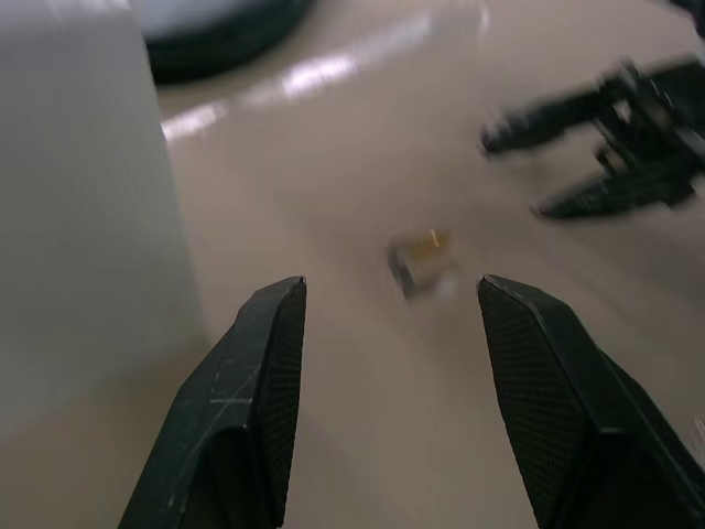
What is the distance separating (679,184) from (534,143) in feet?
0.27

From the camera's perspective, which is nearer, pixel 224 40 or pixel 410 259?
pixel 410 259

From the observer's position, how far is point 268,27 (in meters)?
0.35

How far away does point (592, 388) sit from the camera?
61 millimetres

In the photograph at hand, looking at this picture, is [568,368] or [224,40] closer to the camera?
[568,368]

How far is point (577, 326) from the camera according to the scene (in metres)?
0.07

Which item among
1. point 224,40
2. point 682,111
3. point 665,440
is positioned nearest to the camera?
point 665,440

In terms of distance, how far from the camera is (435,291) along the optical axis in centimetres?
22.2

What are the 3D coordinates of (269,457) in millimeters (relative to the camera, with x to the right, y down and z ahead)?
(-12, 27, 62)

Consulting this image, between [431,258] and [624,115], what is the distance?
146 mm

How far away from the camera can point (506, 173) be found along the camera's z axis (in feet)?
0.90

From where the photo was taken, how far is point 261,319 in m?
0.07

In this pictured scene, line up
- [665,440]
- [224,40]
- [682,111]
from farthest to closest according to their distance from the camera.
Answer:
[224,40]
[682,111]
[665,440]

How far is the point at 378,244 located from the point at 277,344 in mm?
174

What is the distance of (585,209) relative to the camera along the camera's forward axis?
220 mm

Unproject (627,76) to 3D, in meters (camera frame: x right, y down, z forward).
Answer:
(0.152, -0.106, 0.237)

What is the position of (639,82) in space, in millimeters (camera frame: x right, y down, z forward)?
(156, -100, 231)

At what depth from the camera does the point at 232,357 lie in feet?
0.22

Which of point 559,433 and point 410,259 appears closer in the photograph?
point 559,433

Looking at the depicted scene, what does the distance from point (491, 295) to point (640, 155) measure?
0.648ft

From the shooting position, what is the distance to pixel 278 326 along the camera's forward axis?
0.07m

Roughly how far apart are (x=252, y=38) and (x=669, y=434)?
36.4cm

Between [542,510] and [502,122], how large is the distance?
0.797ft
